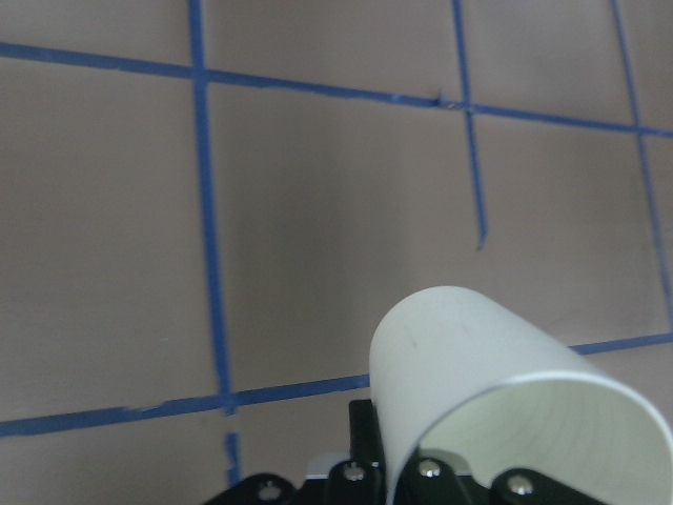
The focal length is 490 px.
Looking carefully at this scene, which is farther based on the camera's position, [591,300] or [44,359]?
[591,300]

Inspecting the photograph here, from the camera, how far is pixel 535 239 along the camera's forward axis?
47.4 cm

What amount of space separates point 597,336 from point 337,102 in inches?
13.58

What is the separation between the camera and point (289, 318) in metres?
0.36

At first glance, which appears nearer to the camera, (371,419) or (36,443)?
(371,419)

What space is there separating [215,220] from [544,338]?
25.9 centimetres

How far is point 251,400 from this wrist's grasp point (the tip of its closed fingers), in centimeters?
20.6

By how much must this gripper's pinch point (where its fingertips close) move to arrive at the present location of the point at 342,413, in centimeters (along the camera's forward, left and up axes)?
(21.2, 1.0, -6.4)

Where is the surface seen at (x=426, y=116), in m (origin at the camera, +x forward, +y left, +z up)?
(0.441, -0.079, 0.125)

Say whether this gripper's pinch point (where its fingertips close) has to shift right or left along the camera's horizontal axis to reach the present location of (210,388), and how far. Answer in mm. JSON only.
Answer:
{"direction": "left", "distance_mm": 101}

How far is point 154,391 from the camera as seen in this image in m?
0.32

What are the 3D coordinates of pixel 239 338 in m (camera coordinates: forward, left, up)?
(0.349, 0.072, -0.060)

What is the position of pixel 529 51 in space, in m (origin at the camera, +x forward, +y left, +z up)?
(0.503, -0.196, 0.210)

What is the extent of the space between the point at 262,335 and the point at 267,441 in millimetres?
75

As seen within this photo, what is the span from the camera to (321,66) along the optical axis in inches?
15.89

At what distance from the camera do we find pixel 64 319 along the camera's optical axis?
1.009 ft

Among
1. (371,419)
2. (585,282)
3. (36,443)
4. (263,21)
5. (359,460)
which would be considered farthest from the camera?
(585,282)

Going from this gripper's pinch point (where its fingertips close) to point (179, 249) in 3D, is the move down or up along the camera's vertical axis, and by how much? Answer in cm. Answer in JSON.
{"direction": "up", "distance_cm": 6.1}

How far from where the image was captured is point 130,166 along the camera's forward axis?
1.097 ft

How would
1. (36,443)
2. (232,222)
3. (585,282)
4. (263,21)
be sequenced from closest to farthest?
(36,443)
(232,222)
(263,21)
(585,282)

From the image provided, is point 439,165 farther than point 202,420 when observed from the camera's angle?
Yes

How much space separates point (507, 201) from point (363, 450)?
0.39 m

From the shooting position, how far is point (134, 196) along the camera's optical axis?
333 millimetres

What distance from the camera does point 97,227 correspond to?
0.32 metres

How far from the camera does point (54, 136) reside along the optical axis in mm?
317

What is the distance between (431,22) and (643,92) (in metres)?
0.30

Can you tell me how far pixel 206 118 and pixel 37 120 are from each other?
0.11 m
